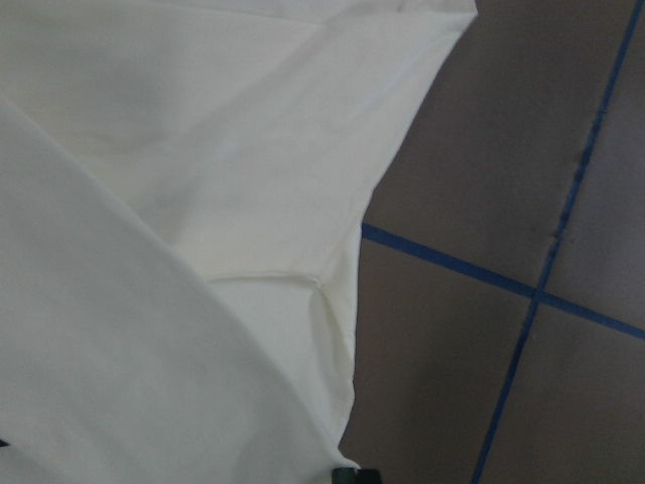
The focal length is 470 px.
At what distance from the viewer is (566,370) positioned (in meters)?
0.450

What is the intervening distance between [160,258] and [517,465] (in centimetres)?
40.0

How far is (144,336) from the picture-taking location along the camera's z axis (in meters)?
0.178

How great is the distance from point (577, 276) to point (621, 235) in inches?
2.91

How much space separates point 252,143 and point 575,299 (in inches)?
13.63

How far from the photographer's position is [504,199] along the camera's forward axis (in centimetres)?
37.8

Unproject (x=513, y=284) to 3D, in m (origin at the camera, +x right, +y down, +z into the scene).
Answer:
(0.161, 0.034, 0.396)

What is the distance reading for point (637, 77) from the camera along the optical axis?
443 millimetres

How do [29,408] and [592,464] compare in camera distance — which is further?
[592,464]

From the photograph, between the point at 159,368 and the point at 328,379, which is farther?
the point at 328,379

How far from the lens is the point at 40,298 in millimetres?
172

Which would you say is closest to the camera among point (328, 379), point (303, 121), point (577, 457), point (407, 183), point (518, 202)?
point (303, 121)

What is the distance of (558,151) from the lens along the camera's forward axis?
1.321 ft

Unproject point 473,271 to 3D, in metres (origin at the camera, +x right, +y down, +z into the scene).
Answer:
(0.119, 0.021, 0.371)

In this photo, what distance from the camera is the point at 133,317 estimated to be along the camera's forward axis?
17.7 centimetres

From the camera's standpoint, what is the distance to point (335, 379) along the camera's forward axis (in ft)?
1.013

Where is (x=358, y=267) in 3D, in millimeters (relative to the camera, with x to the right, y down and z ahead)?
(24, 16, 318)

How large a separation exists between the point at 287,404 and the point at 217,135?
15.1 centimetres

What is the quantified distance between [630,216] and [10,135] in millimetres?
515

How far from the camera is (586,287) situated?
446 mm

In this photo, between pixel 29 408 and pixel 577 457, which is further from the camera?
pixel 577 457

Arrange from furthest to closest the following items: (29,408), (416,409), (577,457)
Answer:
(577,457)
(416,409)
(29,408)

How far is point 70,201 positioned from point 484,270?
1.000 ft
